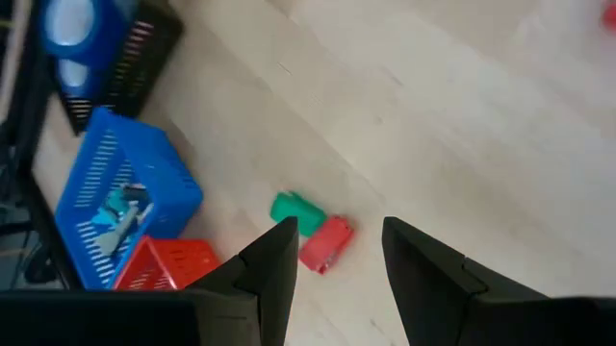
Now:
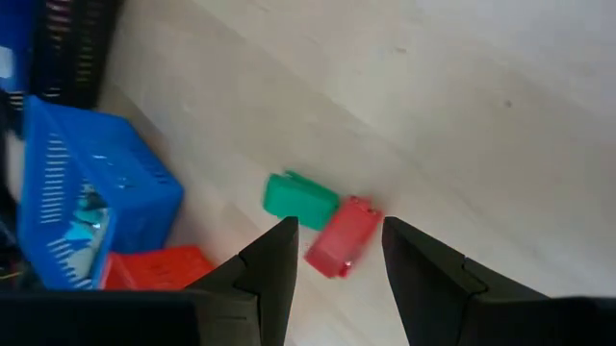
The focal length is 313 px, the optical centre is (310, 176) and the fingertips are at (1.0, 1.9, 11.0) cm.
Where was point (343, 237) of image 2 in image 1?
[324, 243]
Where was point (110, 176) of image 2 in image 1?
[151, 176]
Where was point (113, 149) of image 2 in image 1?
[154, 155]
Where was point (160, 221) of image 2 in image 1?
[181, 216]
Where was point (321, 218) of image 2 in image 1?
[311, 229]
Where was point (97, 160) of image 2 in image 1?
[142, 162]
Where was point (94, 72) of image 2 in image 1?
[142, 90]
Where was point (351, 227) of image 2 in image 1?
[332, 237]
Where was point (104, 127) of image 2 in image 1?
[147, 136]
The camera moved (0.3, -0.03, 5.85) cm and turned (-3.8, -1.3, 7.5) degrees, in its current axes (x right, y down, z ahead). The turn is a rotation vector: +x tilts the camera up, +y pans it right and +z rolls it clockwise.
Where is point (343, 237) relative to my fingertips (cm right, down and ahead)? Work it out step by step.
In image 1: (324, 243)
Lens distortion: small
Without the rotation = (324, 243) rotated by (3.8, 1.3, -7.5) degrees = (338, 219)
Parallax in y = 219 - 237 = -18 px
Pixels from centre = 219 - 176 = 43 px
Depth = (focal length × move down - pixels from centre × move ahead) / parallax = (313 × (-0.03) - 43 × 5.85) / (-18) = (-9.39 - 251.55) / (-18) = -260.94 / (-18) = 14.5 cm
Right of the camera = (x - centre x) × depth / focal length = (343 - 310) × 14.5 / 313 = 1.5 cm
Down from the camera = (y - centre y) × depth / focal length = (237 - 176) × 14.5 / 313 = 2.8 cm
From the fingertips = (right, down, depth) - fingertips = (1.5, 2.8, 14.5) - (1.0, 1.9, 11.0) = (0.5, 0.9, 3.5) cm
If I closed now, would that point be between the fingertips? no
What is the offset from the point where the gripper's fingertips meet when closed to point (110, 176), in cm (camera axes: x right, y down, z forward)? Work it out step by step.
In image 1: (151, 176)
Lens distortion: small
Without the rotation = (151, 176) rotated by (3.8, 1.3, -7.5) degrees = (160, 175)
Parallax in x = 160 - 110 = 50 px
Pixels from centre = 160 - 310 = -150 px
Depth = (focal length × move right - pixels from centre × move ahead) / parallax = (313 × 0.3 - (-150) × 5.85) / 50 = (93.9 - (-877.5)) / 50 = 971.4 / 50 = 19.4 cm
Right of the camera ≈ -12.6 cm
Down from the camera ≈ 0.0 cm
From the fingertips = (right, down, depth) - fingertips = (-12.6, 0.0, 19.4) - (1.0, 1.9, 11.0) = (-13.6, -1.9, 8.4) cm
If I closed now, would that point be between the fingertips? no
